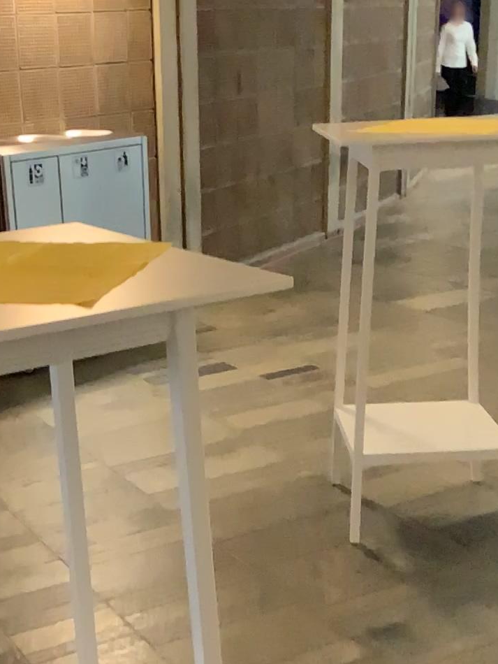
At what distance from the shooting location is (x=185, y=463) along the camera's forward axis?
155 cm

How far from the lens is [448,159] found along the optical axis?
10.2 ft

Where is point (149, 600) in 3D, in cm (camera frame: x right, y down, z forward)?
(-28, 75, 306)

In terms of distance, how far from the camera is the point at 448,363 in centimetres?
492

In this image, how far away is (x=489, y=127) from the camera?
312 cm

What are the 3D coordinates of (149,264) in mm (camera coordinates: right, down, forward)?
(-138, -93, 1548)

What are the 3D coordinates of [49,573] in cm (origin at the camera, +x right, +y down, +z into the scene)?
(-58, 70, 317)

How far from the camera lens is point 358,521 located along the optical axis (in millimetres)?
3445

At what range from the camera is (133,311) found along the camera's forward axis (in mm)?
1356

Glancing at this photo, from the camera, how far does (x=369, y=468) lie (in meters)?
3.52

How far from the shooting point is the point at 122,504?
370cm

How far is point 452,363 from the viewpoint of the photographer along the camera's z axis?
16.1ft
